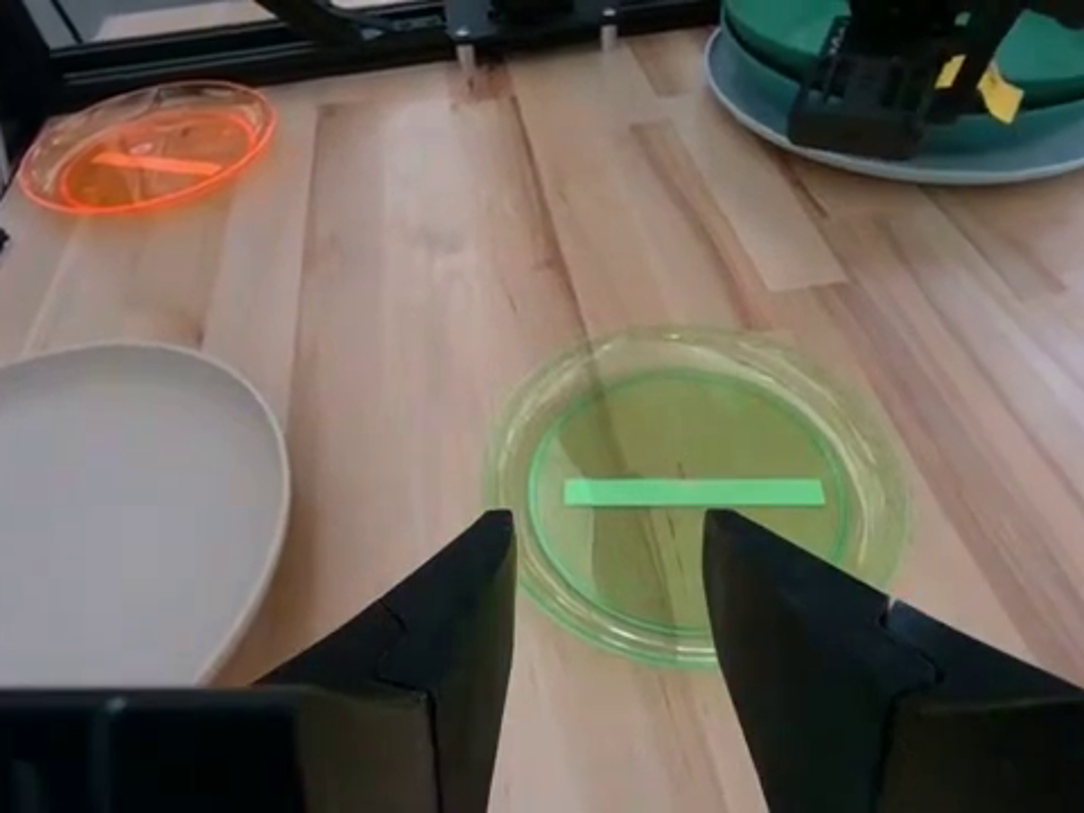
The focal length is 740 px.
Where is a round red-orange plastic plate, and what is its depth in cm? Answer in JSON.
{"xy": [165, 138], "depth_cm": 47.6}
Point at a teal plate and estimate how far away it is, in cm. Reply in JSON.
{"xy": [1044, 147], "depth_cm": 38.7}
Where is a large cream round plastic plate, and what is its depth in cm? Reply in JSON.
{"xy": [62, 504], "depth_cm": 28.9}
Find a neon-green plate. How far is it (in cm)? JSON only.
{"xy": [683, 418], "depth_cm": 30.2}
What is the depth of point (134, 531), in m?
0.278
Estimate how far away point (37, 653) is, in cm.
24.7
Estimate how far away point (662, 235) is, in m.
0.384
